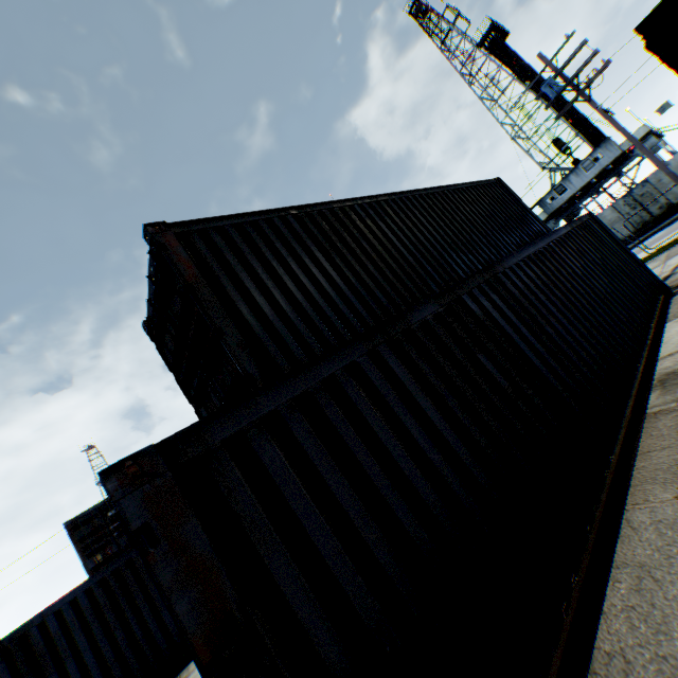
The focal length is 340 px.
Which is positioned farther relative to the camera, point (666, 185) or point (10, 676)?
point (666, 185)

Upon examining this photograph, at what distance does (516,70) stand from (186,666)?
49.8 metres

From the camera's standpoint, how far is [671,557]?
109 inches

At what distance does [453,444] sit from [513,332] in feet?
7.18

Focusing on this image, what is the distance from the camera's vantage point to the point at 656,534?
3.05m

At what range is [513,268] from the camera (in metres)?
5.50

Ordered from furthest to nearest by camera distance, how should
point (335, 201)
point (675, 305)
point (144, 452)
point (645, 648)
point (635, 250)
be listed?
point (635, 250) > point (675, 305) > point (335, 201) > point (645, 648) > point (144, 452)

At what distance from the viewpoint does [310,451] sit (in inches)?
95.7

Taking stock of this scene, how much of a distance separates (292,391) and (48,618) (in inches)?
383

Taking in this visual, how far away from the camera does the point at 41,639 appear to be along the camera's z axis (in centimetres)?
733

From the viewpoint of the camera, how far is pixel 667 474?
11.8 feet

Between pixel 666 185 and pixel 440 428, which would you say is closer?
pixel 440 428

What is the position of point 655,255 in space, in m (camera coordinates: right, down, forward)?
(14.19, -3.73, 15.21)

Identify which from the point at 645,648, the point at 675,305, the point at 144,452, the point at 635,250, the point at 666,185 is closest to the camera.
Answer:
the point at 144,452

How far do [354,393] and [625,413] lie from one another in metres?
4.29

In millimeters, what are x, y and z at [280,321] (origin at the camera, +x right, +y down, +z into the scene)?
(-815, -242, 4699)

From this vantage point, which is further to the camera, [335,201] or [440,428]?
[335,201]

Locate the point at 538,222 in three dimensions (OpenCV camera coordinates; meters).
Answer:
(6.88, -4.00, 11.68)

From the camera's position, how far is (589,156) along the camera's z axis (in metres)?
29.8

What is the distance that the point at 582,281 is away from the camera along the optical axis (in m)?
6.65

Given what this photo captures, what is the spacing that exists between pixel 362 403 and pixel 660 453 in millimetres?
3765

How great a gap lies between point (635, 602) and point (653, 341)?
586cm

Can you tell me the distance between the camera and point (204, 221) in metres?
5.00
